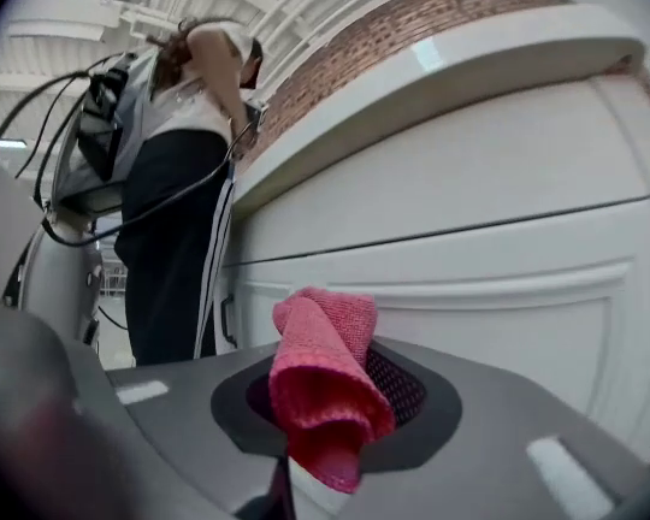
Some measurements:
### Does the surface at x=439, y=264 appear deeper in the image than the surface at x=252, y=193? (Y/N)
N.

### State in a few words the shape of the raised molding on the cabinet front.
Rectangular frame

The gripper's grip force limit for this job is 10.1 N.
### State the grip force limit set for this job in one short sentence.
The grip force limit is 10.1 N.

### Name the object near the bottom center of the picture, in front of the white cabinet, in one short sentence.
It is a pink cloth.

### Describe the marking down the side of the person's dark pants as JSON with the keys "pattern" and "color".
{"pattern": "stripes", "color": "white"}

